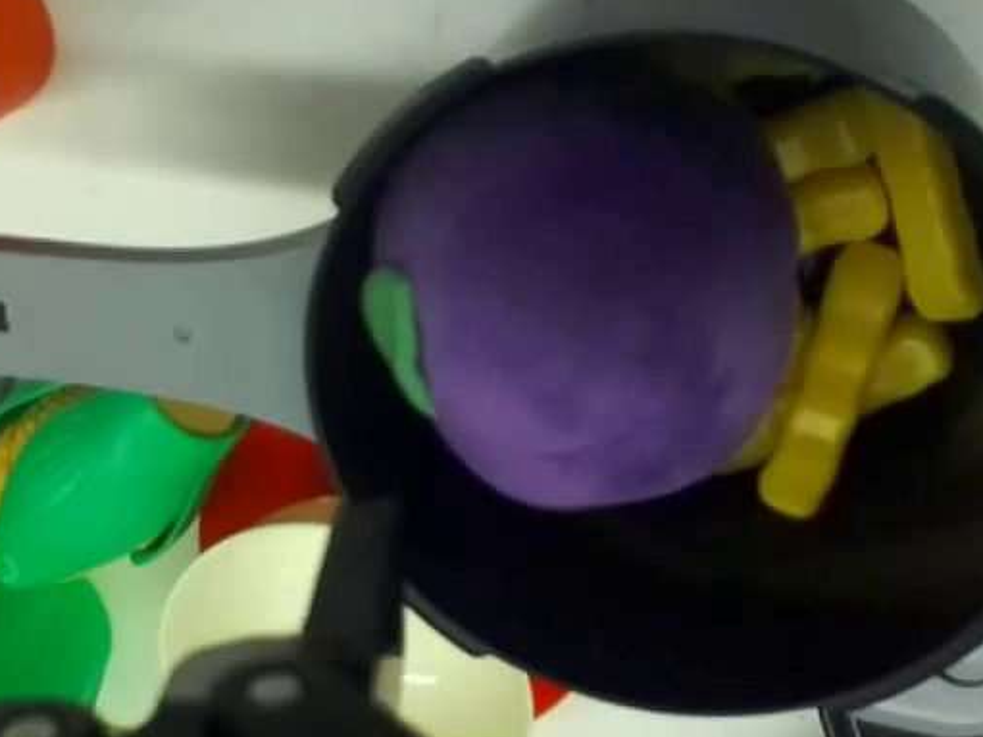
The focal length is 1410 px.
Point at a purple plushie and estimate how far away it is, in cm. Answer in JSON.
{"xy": [585, 216], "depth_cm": 19.3}
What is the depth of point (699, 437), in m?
0.208
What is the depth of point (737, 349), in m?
0.205
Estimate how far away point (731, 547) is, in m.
0.265
